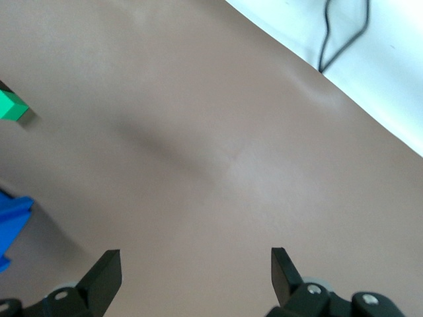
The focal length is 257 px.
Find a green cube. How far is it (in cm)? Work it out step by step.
Location: (12, 107)
Edges: (14, 94), (14, 121)
Apparent size = 121 - 94 = 27 px
Actual size ≈ 4.7 cm
Distance from the camera = focal length * actual size / apparent size = 257 * 4.7 / 27 = 44.7 cm
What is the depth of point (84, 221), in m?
0.47
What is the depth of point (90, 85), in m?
0.46
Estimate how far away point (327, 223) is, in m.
0.47
